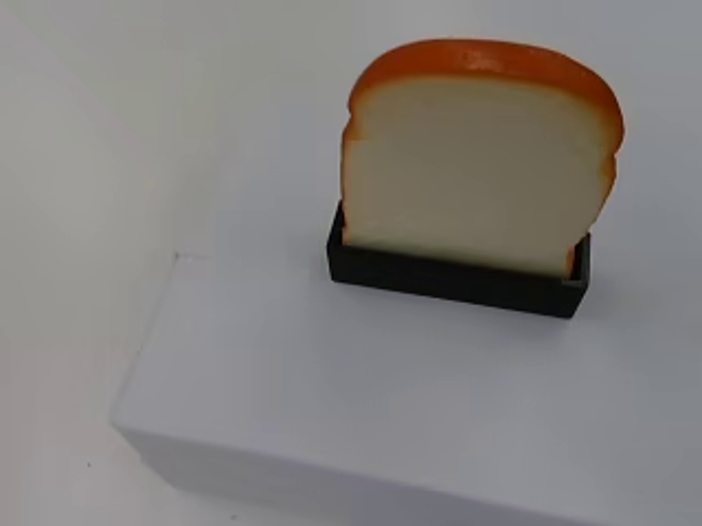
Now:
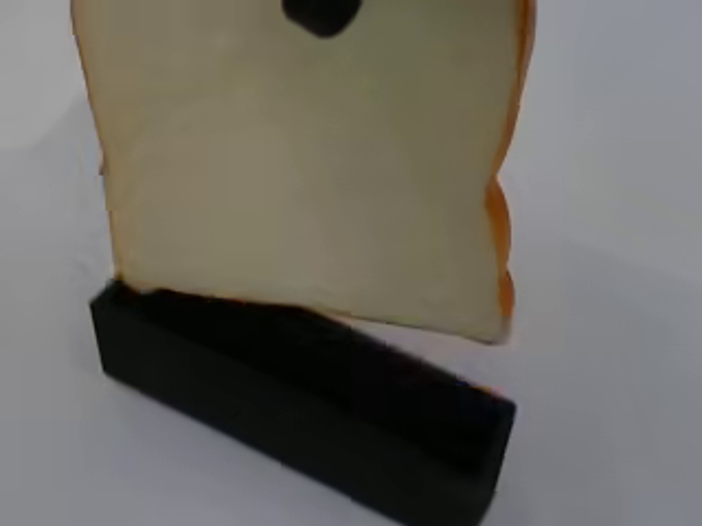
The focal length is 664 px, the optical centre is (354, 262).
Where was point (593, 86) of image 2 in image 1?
[565, 16]
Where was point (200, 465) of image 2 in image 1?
[405, 319]
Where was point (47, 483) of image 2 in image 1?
[319, 350]
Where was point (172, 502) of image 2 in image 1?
[397, 342]
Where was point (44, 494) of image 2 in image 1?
[320, 356]
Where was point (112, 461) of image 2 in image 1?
[351, 330]
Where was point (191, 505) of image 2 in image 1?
[410, 340]
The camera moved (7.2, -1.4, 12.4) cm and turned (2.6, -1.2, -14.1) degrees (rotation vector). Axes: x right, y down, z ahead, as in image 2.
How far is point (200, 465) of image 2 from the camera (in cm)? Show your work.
Match in image 1: (405, 319)
Lens distortion: small
Corrected for the turn = (405, 319) rotated by (-2.6, 1.2, 14.1) degrees = (400, 362)
Parallax in x = 400 − 200 = 200 px
Pixels from centre = 400 − 354 = 46 px
Depth = (focal length × move right − pixels from centre × move ahead) / parallax = (664 × 7.2 − 46 × 12.4) / 200 = (4780.8 − 570.4) / 200 = 4210.4 / 200 = 21.1 cm
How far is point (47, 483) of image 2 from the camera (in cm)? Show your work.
Match in image 1: (319, 350)
Lens distortion: small
Corrected for the turn = (319, 350) rotated by (-2.6, 1.2, 14.1) degrees = (308, 371)
Parallax in x = 308 − 47 = 261 px
Pixels from centre = 308 − 354 = -46 px
Depth = (focal length × move right − pixels from centre × move ahead) / parallax = (664 × 7.2 − (-46) × 12.4) / 261 = (4780.8 − (-570.4)) / 261 = 5351.2 / 261 = 20.5 cm
